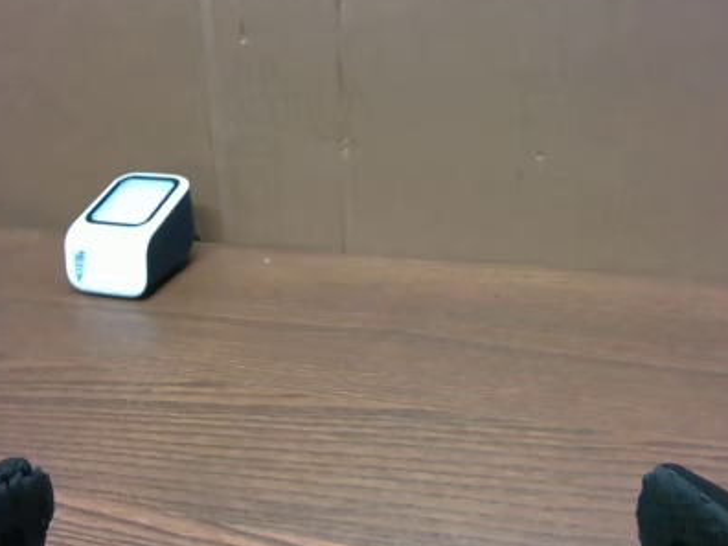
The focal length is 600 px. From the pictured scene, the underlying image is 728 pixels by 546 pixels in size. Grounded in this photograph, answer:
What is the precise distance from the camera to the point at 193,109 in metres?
0.635

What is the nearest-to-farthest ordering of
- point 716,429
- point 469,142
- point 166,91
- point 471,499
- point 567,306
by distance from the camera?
point 471,499, point 716,429, point 567,306, point 469,142, point 166,91

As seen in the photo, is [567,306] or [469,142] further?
[469,142]

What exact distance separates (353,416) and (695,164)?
39.3 cm

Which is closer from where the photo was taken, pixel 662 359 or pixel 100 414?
pixel 100 414

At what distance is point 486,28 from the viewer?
0.534 metres

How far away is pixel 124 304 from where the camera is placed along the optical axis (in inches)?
21.83

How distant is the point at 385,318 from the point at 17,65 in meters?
0.517

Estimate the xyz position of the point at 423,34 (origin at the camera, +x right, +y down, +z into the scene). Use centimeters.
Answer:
(5.5, -22.0, 54.8)

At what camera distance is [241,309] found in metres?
0.541

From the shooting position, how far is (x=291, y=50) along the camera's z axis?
1.910 ft

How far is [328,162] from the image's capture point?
2.046 feet

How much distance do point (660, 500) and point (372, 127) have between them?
53.9cm

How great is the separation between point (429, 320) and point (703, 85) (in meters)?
0.312

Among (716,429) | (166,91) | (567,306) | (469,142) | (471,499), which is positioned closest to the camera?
(471,499)

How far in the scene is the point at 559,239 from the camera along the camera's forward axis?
0.604 m

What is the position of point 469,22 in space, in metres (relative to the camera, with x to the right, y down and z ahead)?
(0.095, -0.225, 0.535)

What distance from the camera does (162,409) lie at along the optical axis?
1.353 feet

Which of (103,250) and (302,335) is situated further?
(103,250)

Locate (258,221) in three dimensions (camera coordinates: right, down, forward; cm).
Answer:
(-11.9, -5.8, 67.3)

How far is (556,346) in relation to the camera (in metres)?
0.480

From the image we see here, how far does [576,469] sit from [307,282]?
1.040 ft

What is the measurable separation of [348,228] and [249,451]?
326mm
